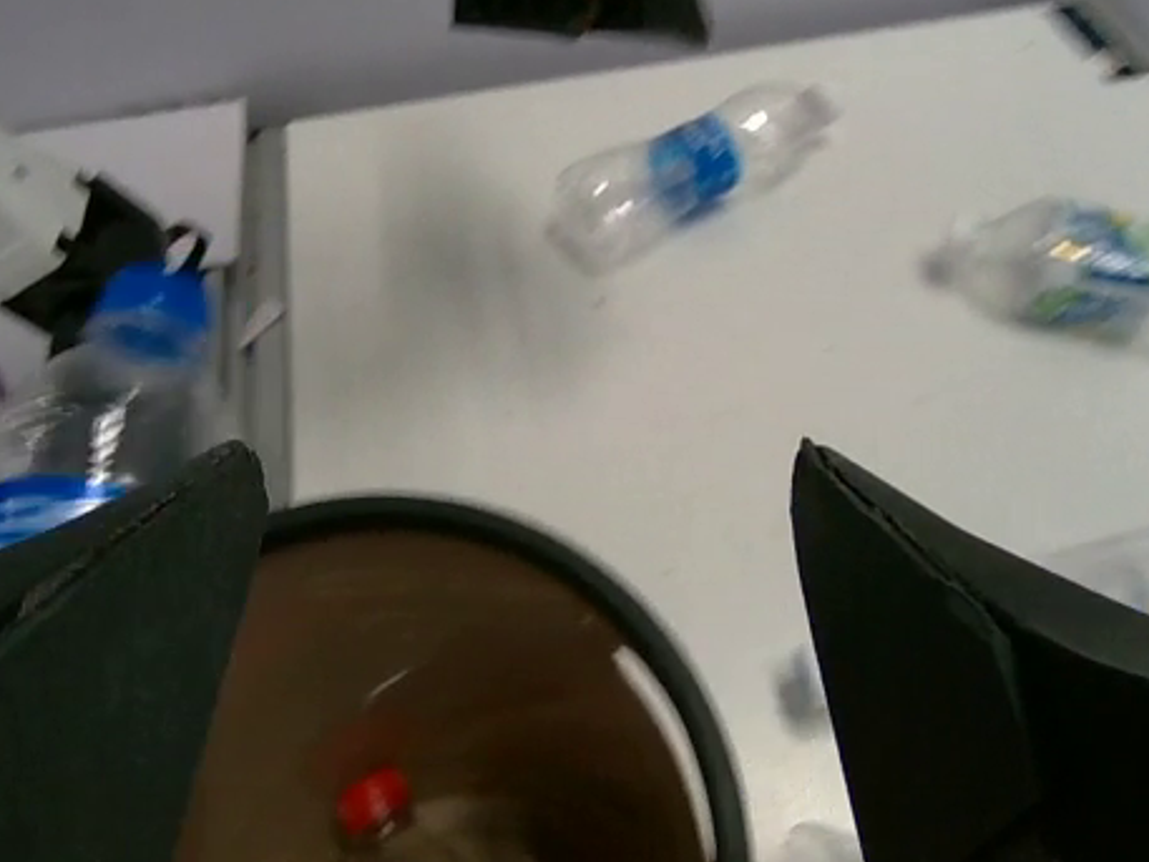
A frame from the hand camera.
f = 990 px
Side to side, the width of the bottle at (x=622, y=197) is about 6.1 cm.
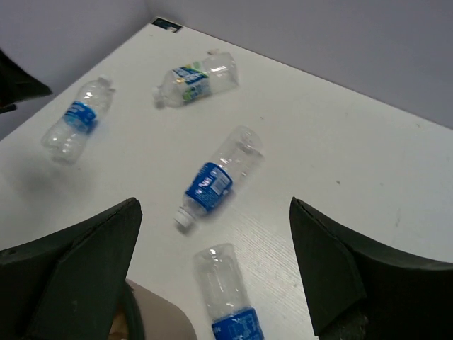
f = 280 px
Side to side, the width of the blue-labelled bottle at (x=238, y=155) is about 6.6 cm.
